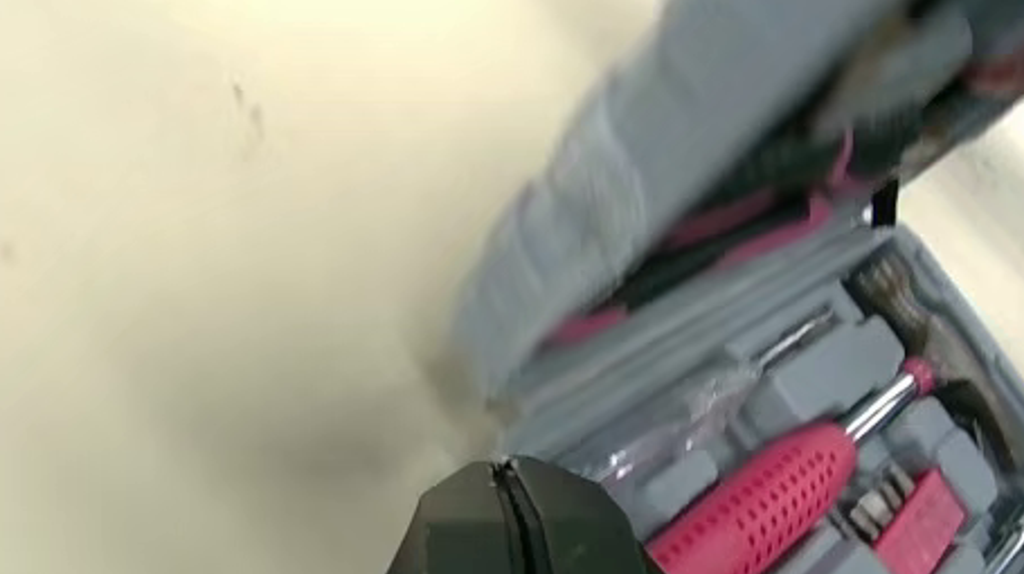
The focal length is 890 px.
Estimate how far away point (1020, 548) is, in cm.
20.5
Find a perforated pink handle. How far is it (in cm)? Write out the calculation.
Location: (755, 516)
Endpoints: (732, 477), (792, 545)
Size in the image = sqrt((792 - 732)**2 + (545 - 477)**2) = 91 px
Actual size ~ 1.7 cm
Distance from the camera = focal length * actual size / size in the image = 890 * 1.7 / 91 = 16.6 cm
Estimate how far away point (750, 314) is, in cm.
19.9
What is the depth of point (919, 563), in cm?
18.7
